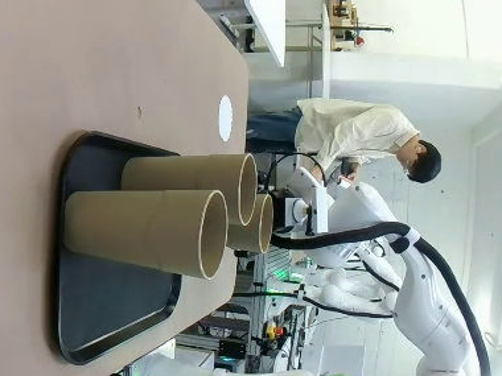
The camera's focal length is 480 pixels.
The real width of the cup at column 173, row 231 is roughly 7.1 cm.
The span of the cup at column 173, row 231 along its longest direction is 16.9 cm.
